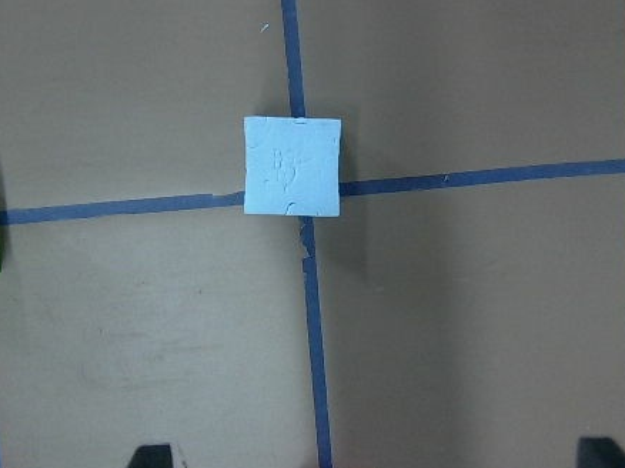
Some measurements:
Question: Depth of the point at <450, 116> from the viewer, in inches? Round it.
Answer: Around 18 in.

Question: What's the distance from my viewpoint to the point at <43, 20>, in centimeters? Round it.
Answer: Maybe 45 cm.

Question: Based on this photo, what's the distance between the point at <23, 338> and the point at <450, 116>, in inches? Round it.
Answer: Straight line: 13 in.

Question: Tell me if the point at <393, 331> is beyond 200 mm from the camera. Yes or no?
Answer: yes

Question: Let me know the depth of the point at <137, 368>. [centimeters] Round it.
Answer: Its depth is about 48 cm.

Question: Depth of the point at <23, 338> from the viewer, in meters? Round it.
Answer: About 0.48 m from the camera.

